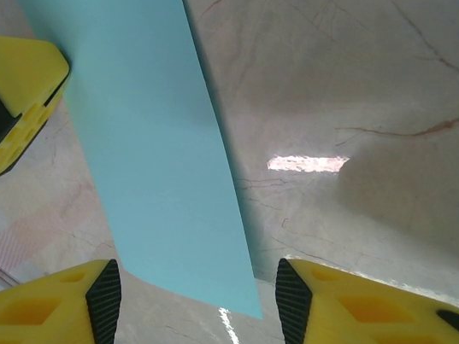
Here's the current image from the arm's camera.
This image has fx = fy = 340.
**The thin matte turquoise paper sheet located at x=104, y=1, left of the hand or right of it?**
left

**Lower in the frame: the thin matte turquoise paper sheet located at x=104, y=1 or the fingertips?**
the fingertips

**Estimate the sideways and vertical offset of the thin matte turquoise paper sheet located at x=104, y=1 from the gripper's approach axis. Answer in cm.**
3.4 left / 6.7 up

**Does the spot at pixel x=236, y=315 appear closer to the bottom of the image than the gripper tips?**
yes

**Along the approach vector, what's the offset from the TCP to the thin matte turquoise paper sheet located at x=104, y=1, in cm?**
6.6

